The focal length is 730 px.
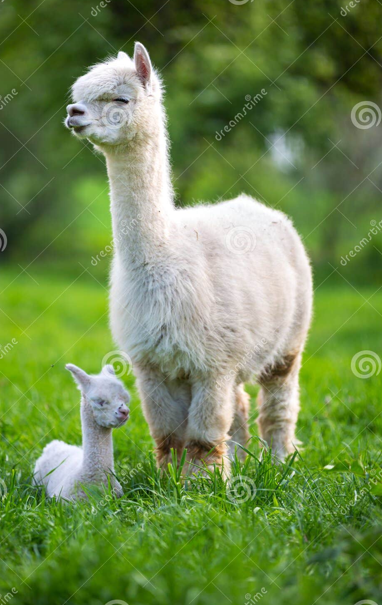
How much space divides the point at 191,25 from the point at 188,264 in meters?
7.74

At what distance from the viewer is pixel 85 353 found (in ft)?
25.0

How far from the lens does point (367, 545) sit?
2.63m

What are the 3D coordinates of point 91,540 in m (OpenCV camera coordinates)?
(-0.38, 0.90, 2.73)

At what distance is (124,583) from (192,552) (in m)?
0.32

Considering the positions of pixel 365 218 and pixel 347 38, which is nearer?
pixel 347 38

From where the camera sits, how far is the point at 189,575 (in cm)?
251

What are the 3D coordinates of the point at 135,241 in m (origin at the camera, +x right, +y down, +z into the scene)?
(-0.27, -0.30, 3.57)

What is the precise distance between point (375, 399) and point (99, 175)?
10021 millimetres

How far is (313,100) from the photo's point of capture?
36.1ft

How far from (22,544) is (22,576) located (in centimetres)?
34

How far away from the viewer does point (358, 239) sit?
51.9ft

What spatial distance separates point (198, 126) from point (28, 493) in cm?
820

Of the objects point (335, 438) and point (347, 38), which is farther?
point (347, 38)

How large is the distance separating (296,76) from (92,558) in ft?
32.7

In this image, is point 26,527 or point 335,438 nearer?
point 26,527

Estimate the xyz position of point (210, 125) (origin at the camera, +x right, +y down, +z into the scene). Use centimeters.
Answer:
(30, -263, 1084)

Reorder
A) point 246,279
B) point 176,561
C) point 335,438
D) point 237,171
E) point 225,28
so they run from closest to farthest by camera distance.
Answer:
1. point 176,561
2. point 246,279
3. point 335,438
4. point 225,28
5. point 237,171

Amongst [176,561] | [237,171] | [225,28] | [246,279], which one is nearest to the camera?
[176,561]

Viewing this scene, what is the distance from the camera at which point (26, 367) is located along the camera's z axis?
22.4 feet

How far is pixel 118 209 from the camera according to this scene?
11.7 ft

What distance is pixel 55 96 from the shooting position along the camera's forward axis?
10.3 m

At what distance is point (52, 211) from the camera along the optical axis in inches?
635
